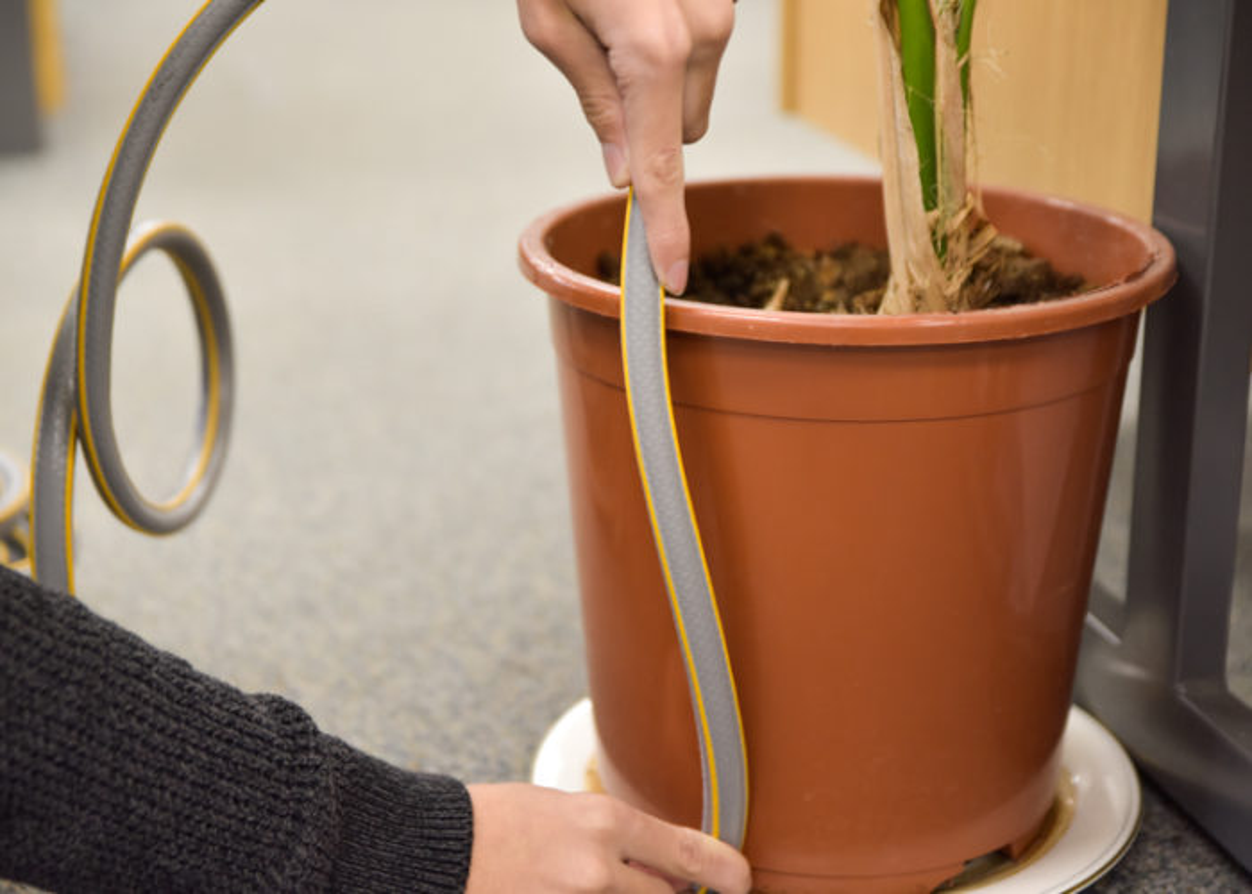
(1) Which has the larger depth value, the pot rim near (x=862, y=326) or the spot at pixel (x=820, y=193)?
Solution: the spot at pixel (x=820, y=193)
(2) what depth is the spot at pixel (x=769, y=338) at
I need it in cm.
Solution: 78.1 cm
(3) The spot at pixel (x=746, y=612) is how far from the camera? I need it in cm.
Solution: 83.3 cm
(4) How far is the spot at pixel (x=743, y=760) from me, looking through this camera? I need it in cm.
Solution: 83.6 cm
(5) how far apart the pot rim near (x=862, y=326) and the spot at pixel (x=769, y=338)
I need it in cm.
Solution: 3.6 cm
(6) Measure the straight-line distance from the spot at pixel (x=820, y=193) to the spot at pixel (x=743, y=760). I need it in cm.
Solution: 30.3 cm
